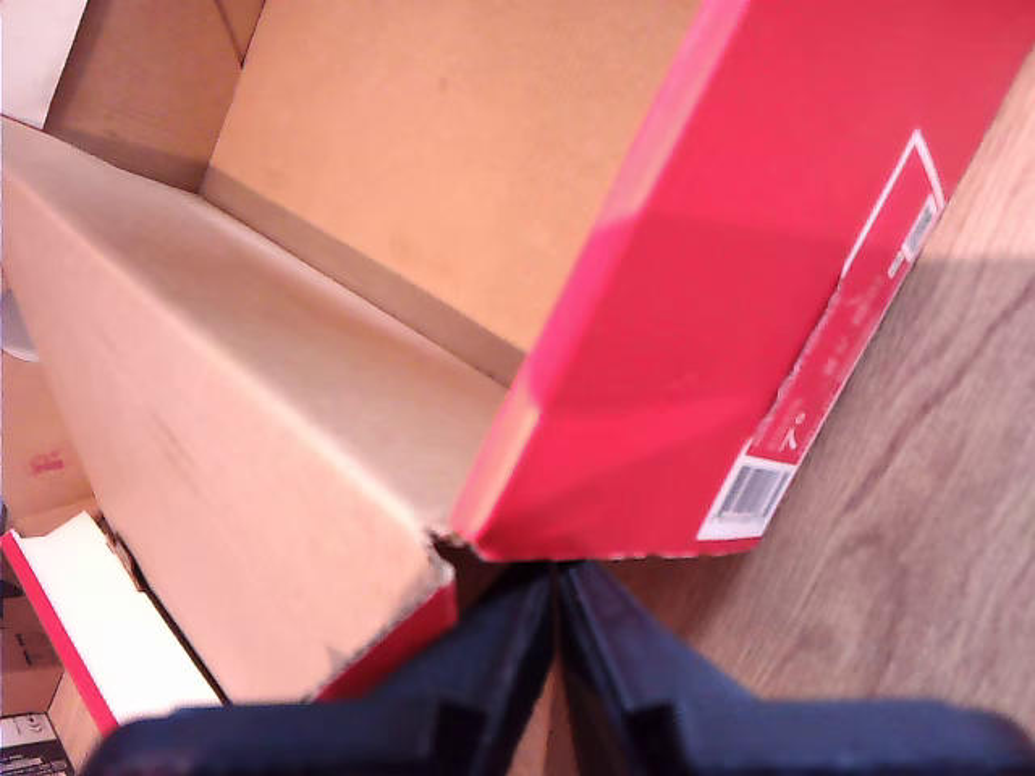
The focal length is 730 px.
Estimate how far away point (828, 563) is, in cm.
18.2
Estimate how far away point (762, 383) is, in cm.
13.4
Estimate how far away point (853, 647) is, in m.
0.18
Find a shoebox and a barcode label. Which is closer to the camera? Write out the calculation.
Shoebox: at (529, 282), depth ≈ 23.5 cm
Barcode label: at (752, 492), depth ≈ 15.7 cm
Comparison: 15.7 < 23.5
Closer to the camera: barcode label
